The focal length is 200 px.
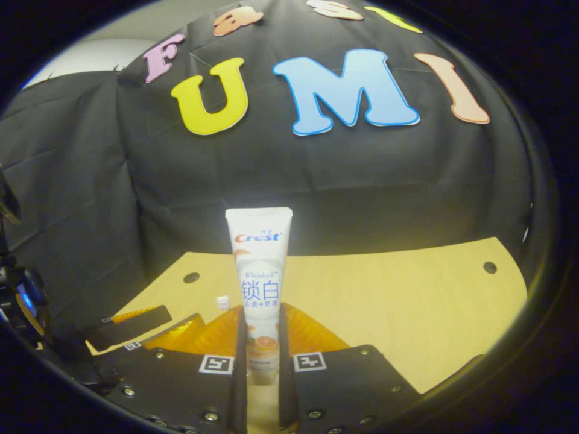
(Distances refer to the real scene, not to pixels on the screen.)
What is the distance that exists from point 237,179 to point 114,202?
614 mm

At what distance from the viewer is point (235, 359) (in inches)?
2.53

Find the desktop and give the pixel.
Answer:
(417, 301)

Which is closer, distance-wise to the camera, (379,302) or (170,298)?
(379,302)

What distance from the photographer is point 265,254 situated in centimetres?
11.2

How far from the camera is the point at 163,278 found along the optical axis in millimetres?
507

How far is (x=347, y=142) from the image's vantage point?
1.530 feet

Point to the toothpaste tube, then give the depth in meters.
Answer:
(260, 270), 0.113 meters

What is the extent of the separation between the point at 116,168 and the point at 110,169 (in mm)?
37

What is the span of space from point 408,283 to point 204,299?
49.6cm

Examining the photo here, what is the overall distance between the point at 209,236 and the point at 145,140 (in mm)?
553

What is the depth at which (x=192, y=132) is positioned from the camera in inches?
21.90

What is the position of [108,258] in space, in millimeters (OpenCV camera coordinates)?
(-811, 212, 575)

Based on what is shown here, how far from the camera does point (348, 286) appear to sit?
16.03 inches

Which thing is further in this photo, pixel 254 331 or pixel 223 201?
pixel 223 201

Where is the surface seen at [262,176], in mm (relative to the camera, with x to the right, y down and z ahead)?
(-81, -141, 575)

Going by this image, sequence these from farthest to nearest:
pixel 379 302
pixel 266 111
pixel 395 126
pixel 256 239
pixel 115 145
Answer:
pixel 115 145 > pixel 266 111 > pixel 395 126 > pixel 379 302 > pixel 256 239

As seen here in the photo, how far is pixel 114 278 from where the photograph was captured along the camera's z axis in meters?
0.591

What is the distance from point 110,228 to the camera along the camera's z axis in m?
0.589
